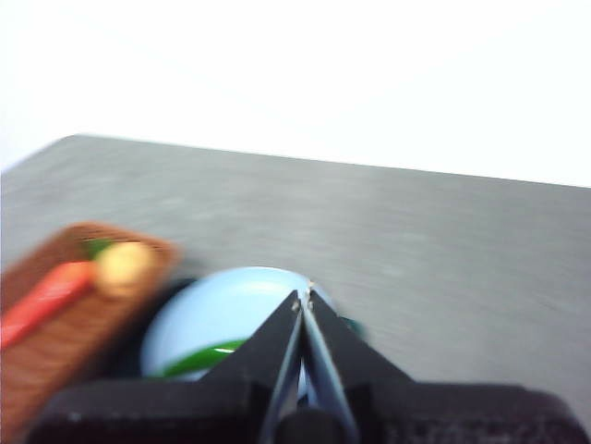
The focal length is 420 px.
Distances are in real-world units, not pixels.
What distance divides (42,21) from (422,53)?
0.772m

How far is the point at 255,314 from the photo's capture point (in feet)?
1.694

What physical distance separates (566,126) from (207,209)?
59.2 cm

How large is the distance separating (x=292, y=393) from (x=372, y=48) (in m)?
0.666

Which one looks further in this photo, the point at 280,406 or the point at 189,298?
the point at 189,298

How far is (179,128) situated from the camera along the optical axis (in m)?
0.911

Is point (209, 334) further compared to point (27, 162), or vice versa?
point (27, 162)

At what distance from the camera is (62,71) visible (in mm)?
920

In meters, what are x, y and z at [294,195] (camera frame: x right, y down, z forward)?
(-0.016, -0.044, 0.737)

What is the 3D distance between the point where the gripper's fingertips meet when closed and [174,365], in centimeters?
35.0

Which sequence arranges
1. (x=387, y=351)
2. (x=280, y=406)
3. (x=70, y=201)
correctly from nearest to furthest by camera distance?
(x=280, y=406), (x=387, y=351), (x=70, y=201)

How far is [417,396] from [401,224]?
610 mm

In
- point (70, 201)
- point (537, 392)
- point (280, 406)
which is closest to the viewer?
point (537, 392)

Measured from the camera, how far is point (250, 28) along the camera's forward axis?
73.1cm

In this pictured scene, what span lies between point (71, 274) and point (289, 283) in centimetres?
28.1

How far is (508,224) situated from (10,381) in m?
0.678

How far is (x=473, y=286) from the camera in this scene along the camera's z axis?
538 millimetres

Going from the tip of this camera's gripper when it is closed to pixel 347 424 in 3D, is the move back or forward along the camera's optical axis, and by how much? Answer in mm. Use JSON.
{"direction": "back", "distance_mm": 61}

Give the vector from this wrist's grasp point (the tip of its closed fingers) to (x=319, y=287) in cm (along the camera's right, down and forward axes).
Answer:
(2.3, 6.3, 42.3)

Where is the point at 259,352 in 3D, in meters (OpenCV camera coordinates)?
(-0.009, 0.028, 0.089)

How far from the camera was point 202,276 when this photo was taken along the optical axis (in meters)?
0.589

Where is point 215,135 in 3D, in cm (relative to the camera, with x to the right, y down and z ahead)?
(-18.6, -18.2, 88.9)

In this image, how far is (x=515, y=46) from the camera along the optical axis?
60.9cm

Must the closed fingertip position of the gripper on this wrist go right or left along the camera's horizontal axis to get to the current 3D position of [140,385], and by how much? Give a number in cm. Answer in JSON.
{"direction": "left", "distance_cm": 2.2}

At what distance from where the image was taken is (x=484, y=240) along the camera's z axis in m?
0.606

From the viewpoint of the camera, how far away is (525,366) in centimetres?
44.2

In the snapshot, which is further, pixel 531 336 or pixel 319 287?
pixel 319 287
